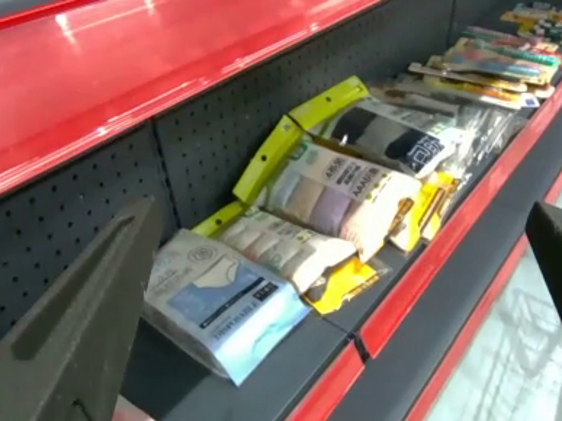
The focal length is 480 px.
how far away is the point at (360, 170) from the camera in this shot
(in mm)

642

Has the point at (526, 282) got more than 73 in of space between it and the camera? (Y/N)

N

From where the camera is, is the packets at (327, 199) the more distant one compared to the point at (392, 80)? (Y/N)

N

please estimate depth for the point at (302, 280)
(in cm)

54.9

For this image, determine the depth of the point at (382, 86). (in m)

0.909

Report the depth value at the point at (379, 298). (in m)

0.586

